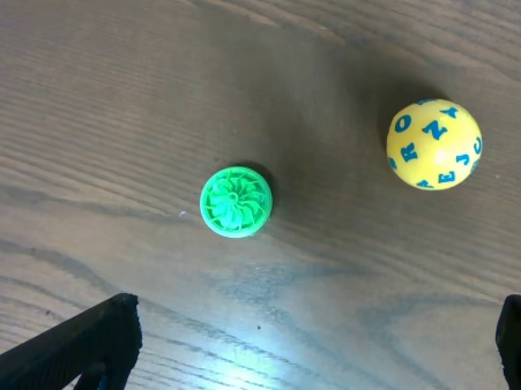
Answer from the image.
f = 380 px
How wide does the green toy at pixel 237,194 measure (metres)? 0.051 m
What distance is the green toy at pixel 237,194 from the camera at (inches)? 10.6 in
